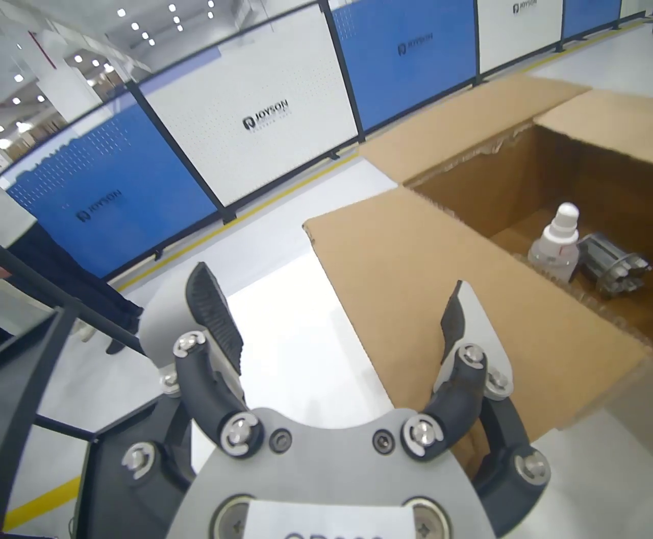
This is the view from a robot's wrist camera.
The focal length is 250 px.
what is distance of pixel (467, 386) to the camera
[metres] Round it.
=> 0.07 metres
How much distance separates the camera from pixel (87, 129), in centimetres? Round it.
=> 156 centimetres
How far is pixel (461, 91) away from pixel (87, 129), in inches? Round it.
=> 131 inches
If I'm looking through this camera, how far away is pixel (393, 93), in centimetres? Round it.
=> 223 centimetres
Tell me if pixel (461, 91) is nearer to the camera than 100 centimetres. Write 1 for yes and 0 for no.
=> 0
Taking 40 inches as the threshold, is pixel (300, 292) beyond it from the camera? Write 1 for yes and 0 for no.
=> 0
